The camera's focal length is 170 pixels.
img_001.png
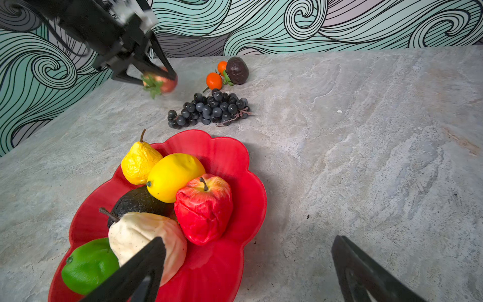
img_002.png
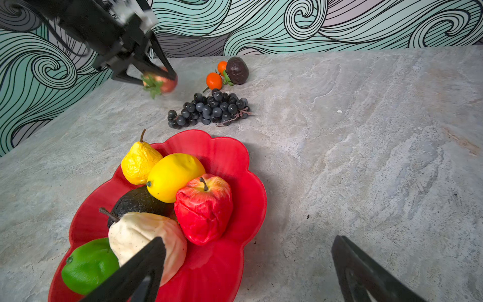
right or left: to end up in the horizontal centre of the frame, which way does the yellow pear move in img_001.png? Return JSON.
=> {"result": "right"}
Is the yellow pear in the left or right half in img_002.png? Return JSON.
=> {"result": "left"}
